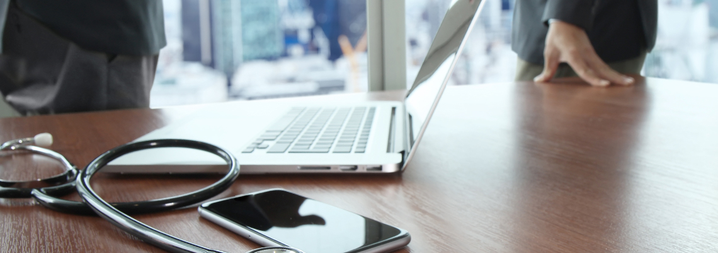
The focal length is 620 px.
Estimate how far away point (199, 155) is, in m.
0.465
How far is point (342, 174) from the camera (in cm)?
45.9
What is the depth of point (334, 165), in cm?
44.9
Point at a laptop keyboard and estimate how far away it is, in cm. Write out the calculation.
Position in the image: (318, 132)
Opposite edges: (242, 150), (371, 124)
Span in the image = sqrt((371 - 242)^2 + (150 - 124)^2) = 132 px
Actual span: about 11.5 cm
Distance from the camera = focal length * actual span / span in the image = 620 * 11.5 / 132 = 54.0 cm
